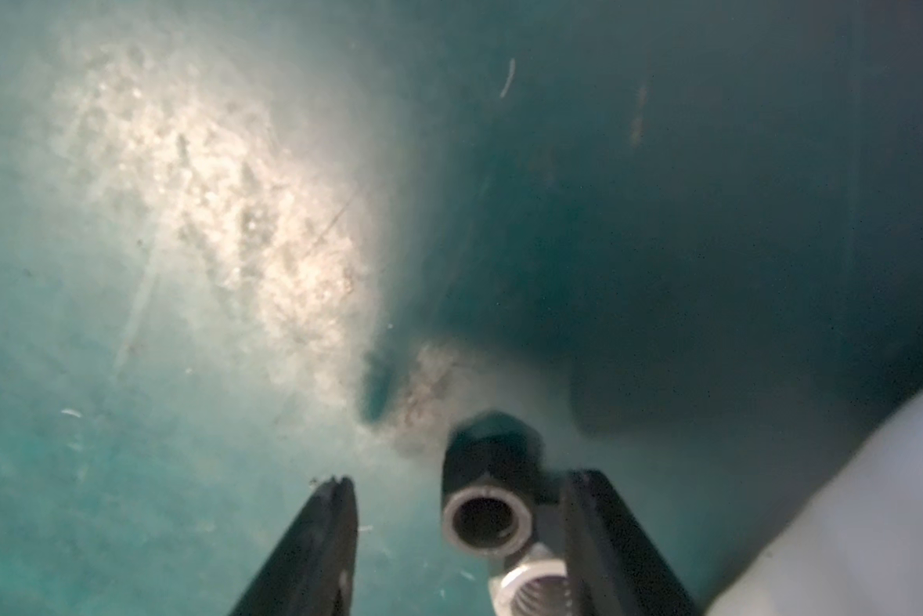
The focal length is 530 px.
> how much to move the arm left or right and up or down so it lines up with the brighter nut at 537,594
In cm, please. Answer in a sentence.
You point straight at the brighter nut at 537,594 after moving 1.9 cm right and 2.1 cm down.
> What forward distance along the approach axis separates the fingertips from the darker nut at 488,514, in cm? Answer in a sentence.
The approach depth from the fingertips to the darker nut at 488,514 is about 0.7 cm.
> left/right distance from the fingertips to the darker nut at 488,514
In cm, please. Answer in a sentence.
The off-center distance of the darker nut at 488,514 from the gripper centerline is 0.8 cm right.
